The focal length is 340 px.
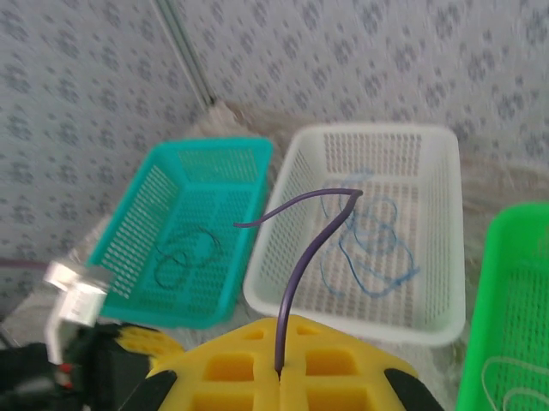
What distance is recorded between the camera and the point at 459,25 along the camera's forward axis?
19.07 inches

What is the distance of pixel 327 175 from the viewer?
2.125ft

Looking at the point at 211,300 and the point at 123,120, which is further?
the point at 123,120

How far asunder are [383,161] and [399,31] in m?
0.212

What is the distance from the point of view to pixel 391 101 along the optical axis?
25.47 inches

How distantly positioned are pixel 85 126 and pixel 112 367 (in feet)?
1.961

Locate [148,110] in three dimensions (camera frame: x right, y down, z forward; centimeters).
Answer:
(-31.6, -23.9, 83.0)

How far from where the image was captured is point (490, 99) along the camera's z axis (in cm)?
54.0

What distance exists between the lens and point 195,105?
0.949 m

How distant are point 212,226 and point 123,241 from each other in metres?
0.159

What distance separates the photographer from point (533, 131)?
543mm

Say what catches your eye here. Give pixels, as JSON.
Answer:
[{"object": "dark coiled cable", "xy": [180, 257]}]

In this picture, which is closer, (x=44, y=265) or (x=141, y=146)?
(x=44, y=265)

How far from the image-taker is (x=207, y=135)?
0.836m

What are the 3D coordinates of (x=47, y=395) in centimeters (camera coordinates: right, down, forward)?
(-18.1, 15.1, 26.3)

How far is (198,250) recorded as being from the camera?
623mm

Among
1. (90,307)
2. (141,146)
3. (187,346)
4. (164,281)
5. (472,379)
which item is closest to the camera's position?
(90,307)

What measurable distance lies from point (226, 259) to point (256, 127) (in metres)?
0.361
